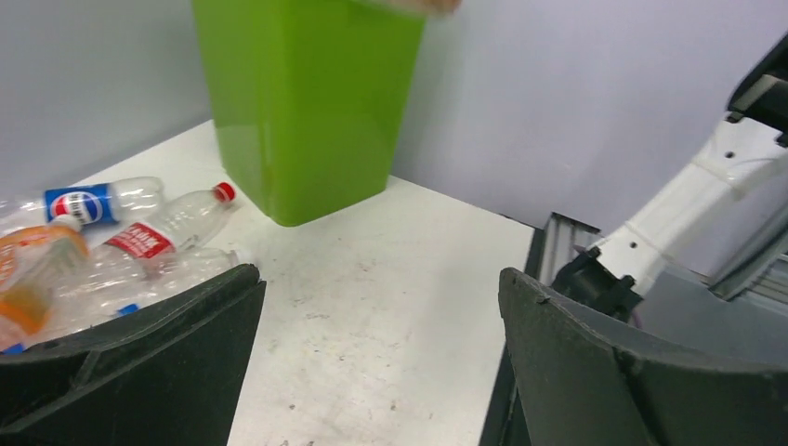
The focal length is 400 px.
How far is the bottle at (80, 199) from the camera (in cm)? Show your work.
Real size ~ 5.3 cm
Edges: (78, 186), (84, 225)
Apparent size = sqrt((84 - 78)**2 + (225 - 186)**2) = 39 px
Depth = focal length * real size / apparent size = 400 * 5.3 / 39 = 54.4 cm
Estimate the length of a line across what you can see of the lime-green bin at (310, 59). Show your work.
Real size ~ 30.2 cm
Edges: (213, 112), (402, 112)
Apparent size = 402 - 213 = 189 px
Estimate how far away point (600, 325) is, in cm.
8.9
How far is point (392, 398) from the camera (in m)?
0.45
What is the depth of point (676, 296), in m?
0.66
